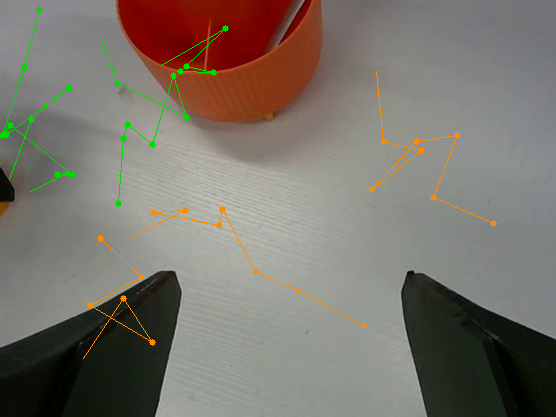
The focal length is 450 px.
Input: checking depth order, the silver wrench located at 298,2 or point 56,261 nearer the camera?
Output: The silver wrench located at 298,2
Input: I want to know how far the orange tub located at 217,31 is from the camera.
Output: 32.4 centimetres
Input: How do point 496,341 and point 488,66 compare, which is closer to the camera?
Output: Point 496,341
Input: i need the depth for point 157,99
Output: 41.6 centimetres
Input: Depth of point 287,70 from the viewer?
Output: 33.2 centimetres
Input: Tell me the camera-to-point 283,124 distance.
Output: 39.0 centimetres
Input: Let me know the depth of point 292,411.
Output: 32.2 centimetres
